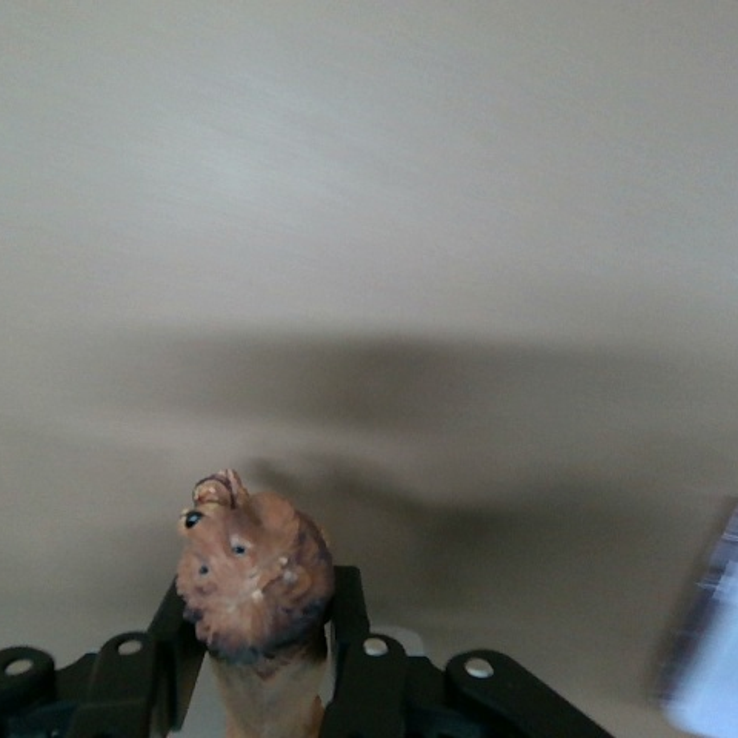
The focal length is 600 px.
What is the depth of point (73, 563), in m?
0.227
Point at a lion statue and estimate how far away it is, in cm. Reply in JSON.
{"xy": [252, 575], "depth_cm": 11.9}
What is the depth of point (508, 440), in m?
0.211
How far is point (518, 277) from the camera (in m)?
0.200
